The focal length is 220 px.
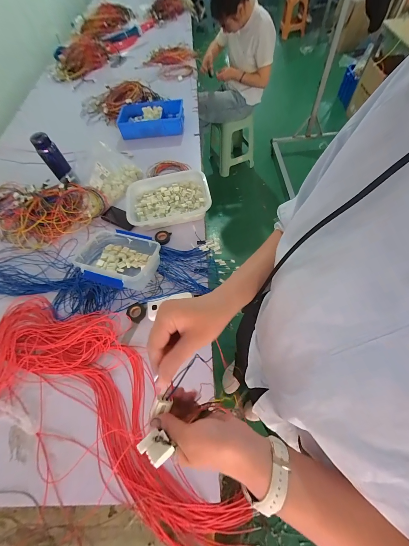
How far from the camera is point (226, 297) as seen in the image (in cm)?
29.4

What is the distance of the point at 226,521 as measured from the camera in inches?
19.22

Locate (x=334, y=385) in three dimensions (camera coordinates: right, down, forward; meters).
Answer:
(0.117, 0.101, 0.198)

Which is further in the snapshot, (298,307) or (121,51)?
(121,51)

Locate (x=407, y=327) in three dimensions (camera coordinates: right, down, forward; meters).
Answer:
(0.149, 0.040, 0.162)

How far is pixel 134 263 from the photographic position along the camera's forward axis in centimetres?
77.2

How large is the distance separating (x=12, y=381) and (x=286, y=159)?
7.632 feet

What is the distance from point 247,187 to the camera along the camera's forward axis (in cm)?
195.5

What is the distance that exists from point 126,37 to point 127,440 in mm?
2692

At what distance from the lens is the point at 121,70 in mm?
1616

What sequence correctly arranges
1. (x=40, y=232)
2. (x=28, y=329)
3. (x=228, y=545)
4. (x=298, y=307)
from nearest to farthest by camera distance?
(x=298, y=307) < (x=228, y=545) < (x=28, y=329) < (x=40, y=232)

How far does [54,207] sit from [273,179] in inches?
69.83

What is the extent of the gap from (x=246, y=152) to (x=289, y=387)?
2114mm

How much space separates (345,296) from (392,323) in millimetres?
39

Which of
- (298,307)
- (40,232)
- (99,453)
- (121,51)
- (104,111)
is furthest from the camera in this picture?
(121,51)

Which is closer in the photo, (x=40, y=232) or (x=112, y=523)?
(x=112, y=523)

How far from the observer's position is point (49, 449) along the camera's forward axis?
0.559 metres

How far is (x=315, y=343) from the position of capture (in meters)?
0.221

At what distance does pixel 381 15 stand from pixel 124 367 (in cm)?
212.5

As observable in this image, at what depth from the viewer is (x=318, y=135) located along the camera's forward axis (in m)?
1.927

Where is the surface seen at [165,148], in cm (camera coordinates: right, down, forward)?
(-19.9, -63.9, 113.7)

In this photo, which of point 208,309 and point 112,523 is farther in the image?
point 112,523

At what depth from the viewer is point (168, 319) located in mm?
248
